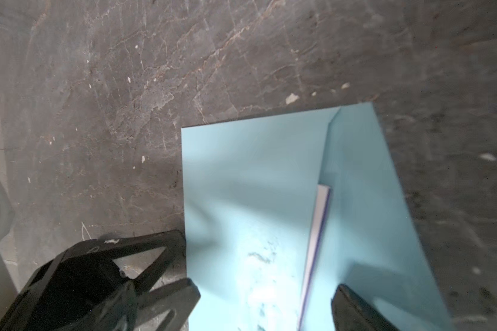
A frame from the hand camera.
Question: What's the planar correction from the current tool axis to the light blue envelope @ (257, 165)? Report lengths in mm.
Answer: Move the gripper 15 millimetres right and 37 millimetres up.

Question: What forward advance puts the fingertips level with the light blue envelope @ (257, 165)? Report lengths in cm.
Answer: 5 centimetres ahead.

